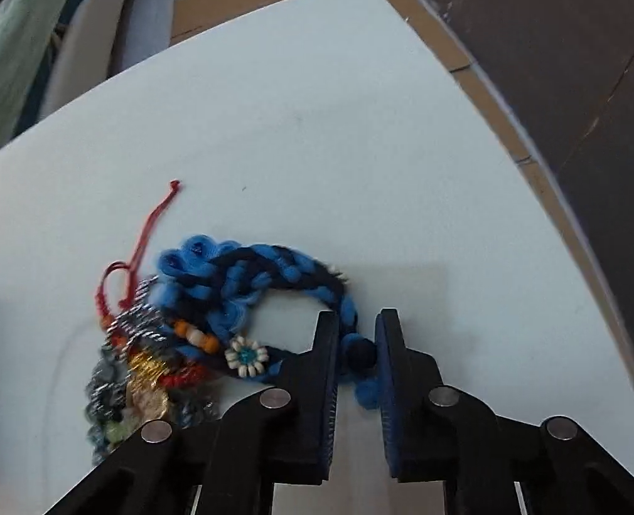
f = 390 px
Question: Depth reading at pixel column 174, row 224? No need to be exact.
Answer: ~15 cm

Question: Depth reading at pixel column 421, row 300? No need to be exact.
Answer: ~12 cm

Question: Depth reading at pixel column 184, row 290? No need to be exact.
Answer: ~12 cm

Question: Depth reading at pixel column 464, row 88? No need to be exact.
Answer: ~66 cm

